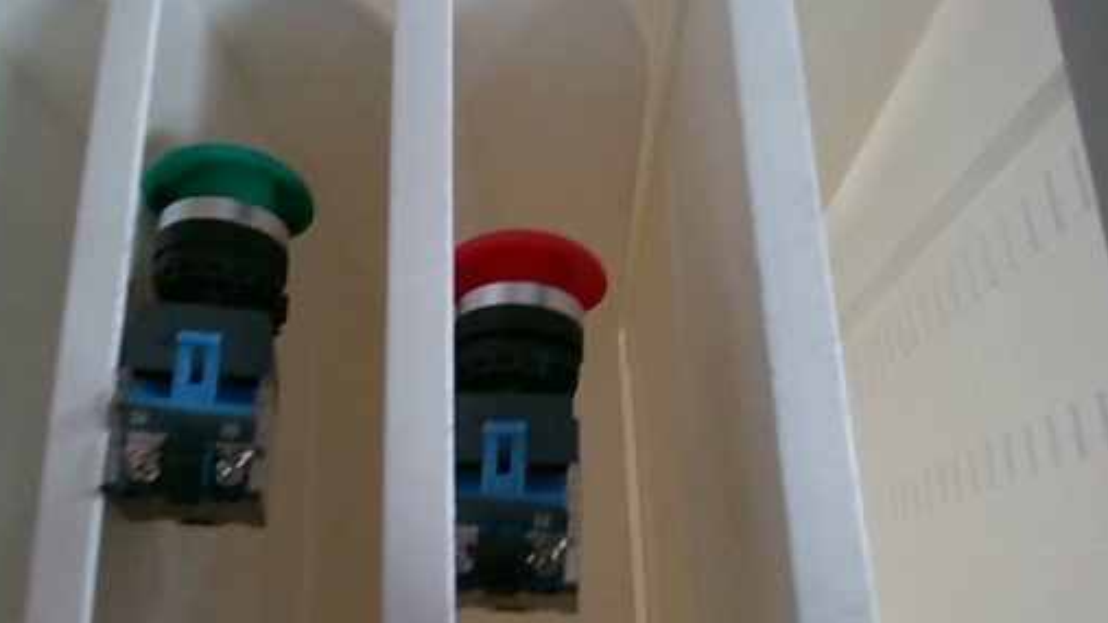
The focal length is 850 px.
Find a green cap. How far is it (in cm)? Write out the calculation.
Position in the image: (204, 171)
Edges: (149, 169), (310, 198)
Apparent span = sqrt((310 - 149)**2 + (198 - 169)**2) = 164 px
True span ~ 3.5 cm
Distance = focal length * true span / apparent span = 850 * 3.5 / 164 = 18.1 cm
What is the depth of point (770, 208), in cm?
14.9
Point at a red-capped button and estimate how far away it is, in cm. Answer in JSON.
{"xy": [545, 259], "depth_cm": 17.7}
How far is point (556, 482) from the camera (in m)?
0.16
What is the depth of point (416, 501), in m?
0.15
